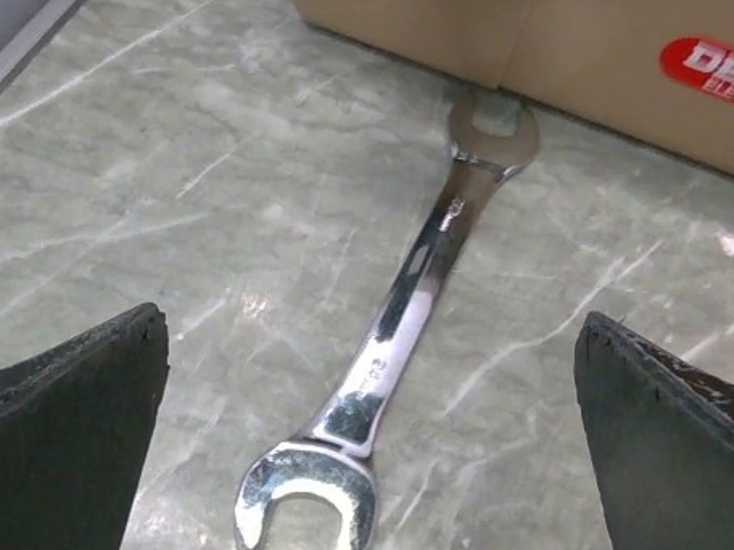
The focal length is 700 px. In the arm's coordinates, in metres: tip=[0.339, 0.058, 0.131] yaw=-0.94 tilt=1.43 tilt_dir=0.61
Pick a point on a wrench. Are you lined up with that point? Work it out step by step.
Wrench: pixel (317, 465)
Going straight down, the gripper lands at: (330, 449)
Offset right in the image ≈ -0.004 m
Offset up in the image ≈ -0.006 m
Image right, in the arm's axes = (cos(yaw), sin(yaw)) = (cos(-0.94), sin(-0.94)) = (0.590, -0.808)
Image up, in the arm's axes = (-sin(yaw), cos(yaw)) = (0.808, 0.590)
Move = offset right * image right + offset up * image up = -0.004 * (0.590, -0.808) + (-0.006) * (0.808, 0.590) = (-0.007, 0.000) m
Goal = tip + move = (0.339, 0.058) + (-0.007, 0.000) = (0.332, 0.058) m
Distance to move = sqrt((-0.007)^2 + 0.000^2) = 0.007 m
Lined up (within 0.02 m)? 0.007 < 0.02, so yes
